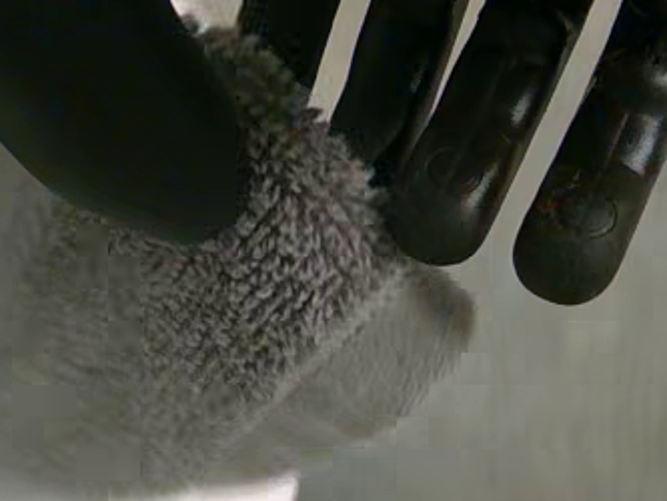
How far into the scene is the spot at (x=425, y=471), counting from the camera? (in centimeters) approx. 80.9 cm
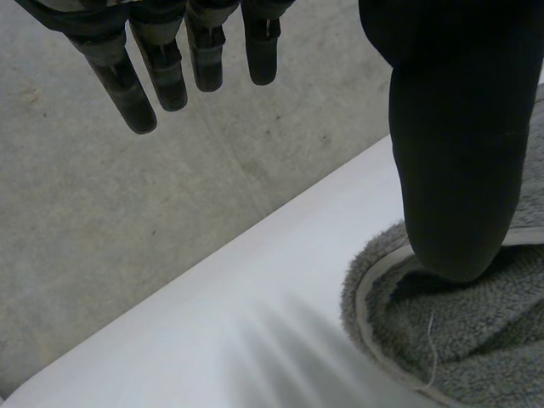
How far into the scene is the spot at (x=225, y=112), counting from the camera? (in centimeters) approx. 68.1 cm
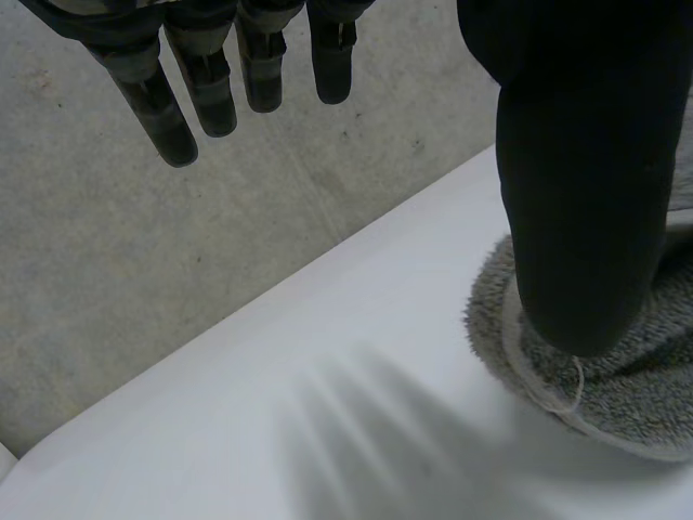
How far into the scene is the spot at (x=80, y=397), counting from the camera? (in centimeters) approx. 62.3 cm
